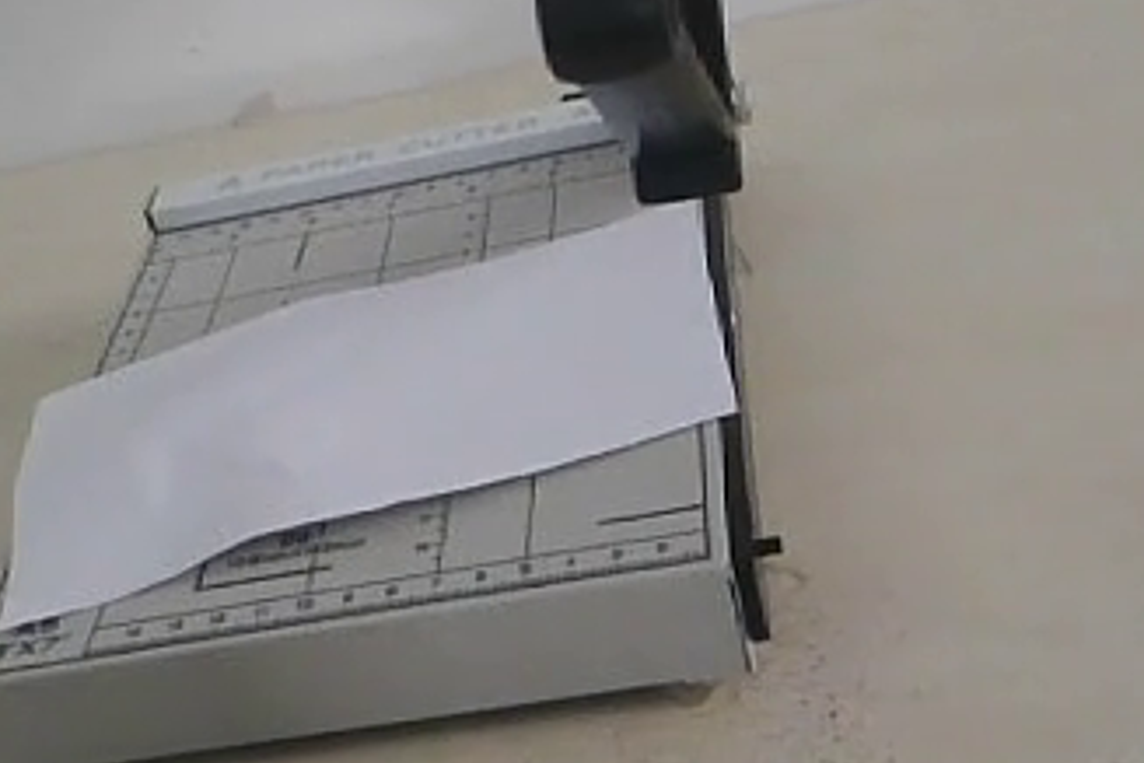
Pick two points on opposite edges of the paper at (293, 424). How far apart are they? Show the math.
True size ~ 18.3 cm
Edge pixels: (14, 509), (711, 299)
Size in pixels = sqrt((711 - 14)**2 + (509 - 299)**2) = 728 px
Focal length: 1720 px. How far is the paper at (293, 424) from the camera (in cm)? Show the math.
Depth = focal length * true size / size in pixels = 1720 * 18.3 / 728 = 43.2 cm
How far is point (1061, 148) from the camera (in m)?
0.529
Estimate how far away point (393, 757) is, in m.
0.389
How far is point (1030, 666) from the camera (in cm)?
36.3
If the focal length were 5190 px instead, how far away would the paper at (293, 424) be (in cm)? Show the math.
Depth = focal length * true size / size in pixels = 5190 * 18.3 / 728 = 130.5 cm
